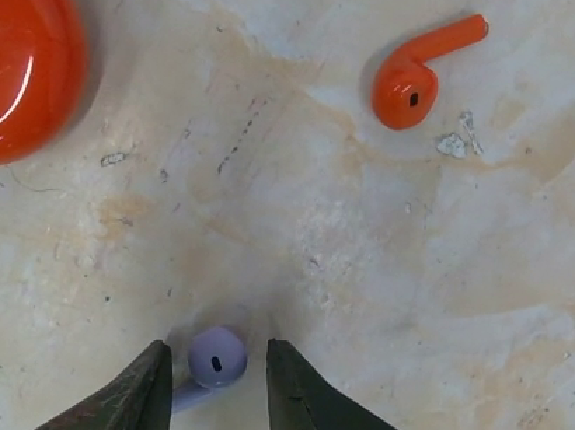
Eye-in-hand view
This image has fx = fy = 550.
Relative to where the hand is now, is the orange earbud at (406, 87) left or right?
right
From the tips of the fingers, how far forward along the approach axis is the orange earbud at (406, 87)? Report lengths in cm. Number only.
3.3
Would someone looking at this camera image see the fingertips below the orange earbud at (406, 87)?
yes
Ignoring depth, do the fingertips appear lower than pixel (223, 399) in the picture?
no
